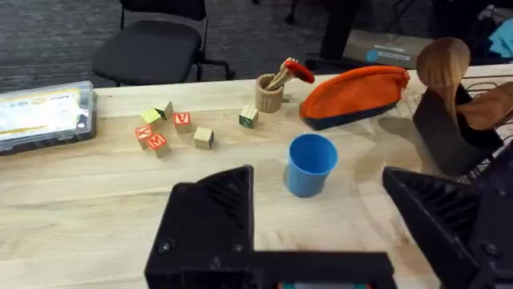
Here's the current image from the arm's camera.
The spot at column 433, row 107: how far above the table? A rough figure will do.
99 millimeters.
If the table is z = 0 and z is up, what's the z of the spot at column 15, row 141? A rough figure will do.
31 millimeters.
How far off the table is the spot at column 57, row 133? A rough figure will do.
32 millimeters.
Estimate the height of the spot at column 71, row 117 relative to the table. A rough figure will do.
36 millimeters.
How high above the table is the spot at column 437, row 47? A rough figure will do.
210 millimeters.
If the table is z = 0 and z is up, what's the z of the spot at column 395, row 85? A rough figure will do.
58 millimeters.
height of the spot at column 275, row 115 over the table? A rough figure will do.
0 millimeters.
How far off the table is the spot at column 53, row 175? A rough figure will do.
0 millimeters.
